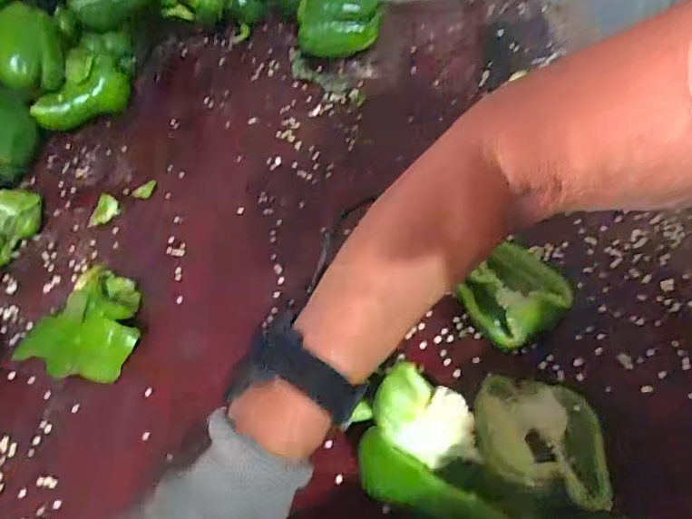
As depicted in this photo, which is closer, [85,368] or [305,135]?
[85,368]

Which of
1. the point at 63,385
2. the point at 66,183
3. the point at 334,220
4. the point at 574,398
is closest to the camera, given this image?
the point at 574,398

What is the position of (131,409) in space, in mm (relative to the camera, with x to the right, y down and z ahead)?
(-155, 109, 388)

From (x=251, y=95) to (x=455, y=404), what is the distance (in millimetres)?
431

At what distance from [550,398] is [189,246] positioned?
320 mm

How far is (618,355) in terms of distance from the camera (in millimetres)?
386

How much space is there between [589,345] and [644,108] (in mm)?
202

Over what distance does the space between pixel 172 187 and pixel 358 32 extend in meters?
0.298

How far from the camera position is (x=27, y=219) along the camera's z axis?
49.2cm

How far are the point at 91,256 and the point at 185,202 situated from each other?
97mm

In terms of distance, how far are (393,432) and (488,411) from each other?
66 millimetres

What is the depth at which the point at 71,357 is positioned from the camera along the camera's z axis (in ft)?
1.324

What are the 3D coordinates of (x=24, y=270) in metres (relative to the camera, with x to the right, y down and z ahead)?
(-0.288, 0.010, 0.475)

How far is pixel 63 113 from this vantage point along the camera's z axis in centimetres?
55.4

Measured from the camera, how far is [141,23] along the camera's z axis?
0.606 meters

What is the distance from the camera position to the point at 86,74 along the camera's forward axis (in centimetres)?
58.4

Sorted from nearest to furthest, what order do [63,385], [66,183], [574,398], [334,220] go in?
[574,398] < [63,385] < [334,220] < [66,183]

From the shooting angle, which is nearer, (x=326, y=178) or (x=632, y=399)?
(x=632, y=399)

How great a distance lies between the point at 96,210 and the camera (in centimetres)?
50.6

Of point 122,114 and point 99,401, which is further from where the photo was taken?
point 122,114

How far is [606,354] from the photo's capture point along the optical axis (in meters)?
0.388

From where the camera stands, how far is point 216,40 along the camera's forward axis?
26.19 inches

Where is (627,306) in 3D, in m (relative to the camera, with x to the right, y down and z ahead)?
(0.211, 0.035, 0.411)
